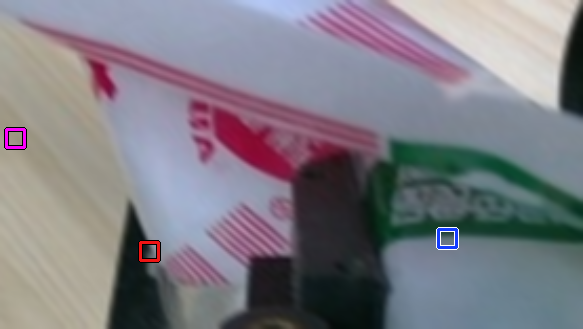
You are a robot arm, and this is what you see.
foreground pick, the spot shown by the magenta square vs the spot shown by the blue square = The spot shown by the blue square
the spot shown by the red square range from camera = 14.0 cm
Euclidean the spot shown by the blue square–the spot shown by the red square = 7.5 cm
